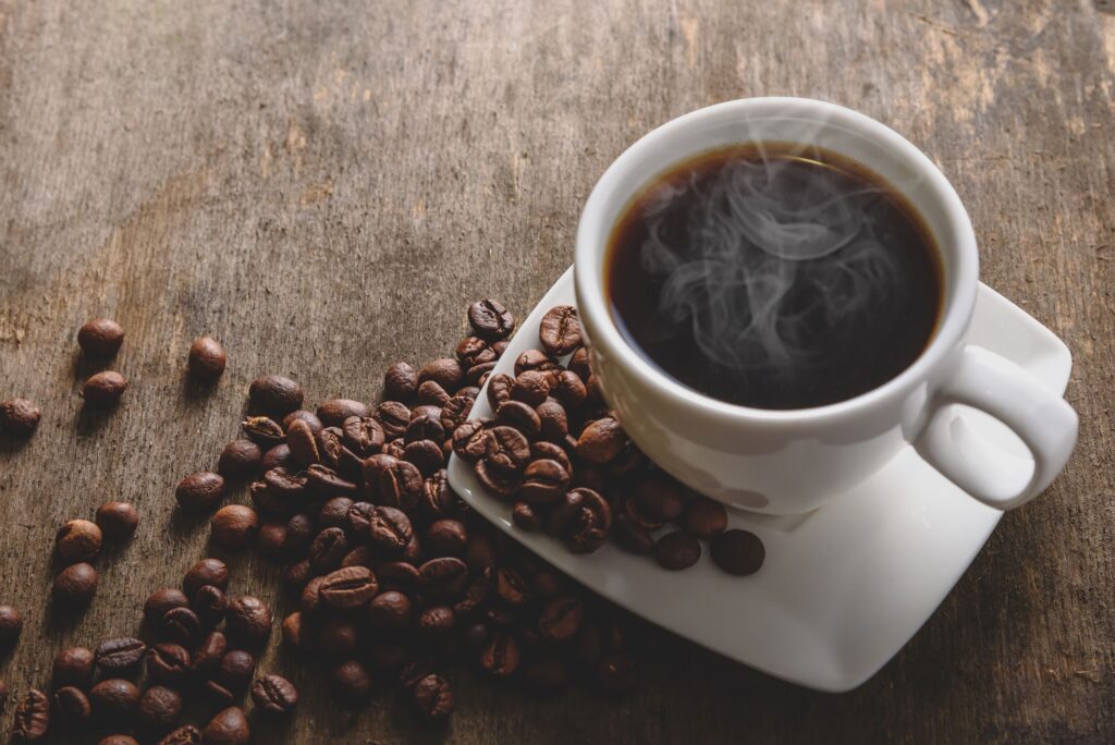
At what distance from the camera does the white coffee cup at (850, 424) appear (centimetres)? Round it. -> 33
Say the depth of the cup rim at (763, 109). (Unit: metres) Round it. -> 0.36
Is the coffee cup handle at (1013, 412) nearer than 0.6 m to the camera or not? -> Yep.
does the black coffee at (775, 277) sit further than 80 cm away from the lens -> Nope.
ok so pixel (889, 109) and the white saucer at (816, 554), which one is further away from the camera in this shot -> pixel (889, 109)
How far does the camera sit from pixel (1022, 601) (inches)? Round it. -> 16
